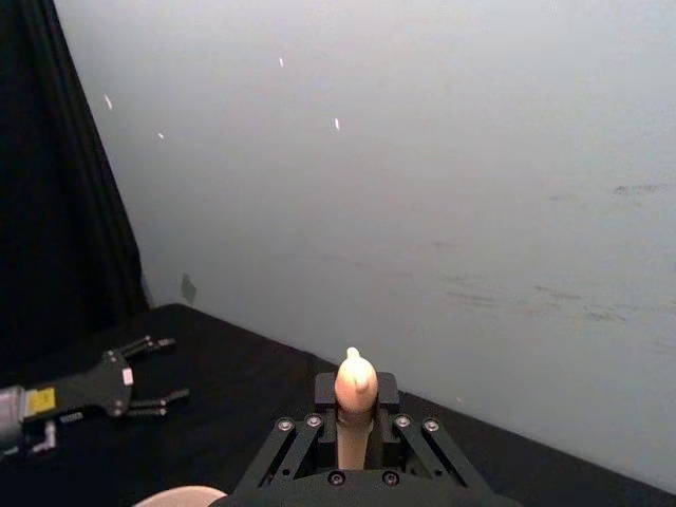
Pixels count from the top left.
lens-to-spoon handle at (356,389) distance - 142 mm
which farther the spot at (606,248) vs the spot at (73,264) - The spot at (73,264)
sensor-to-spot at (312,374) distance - 623 mm
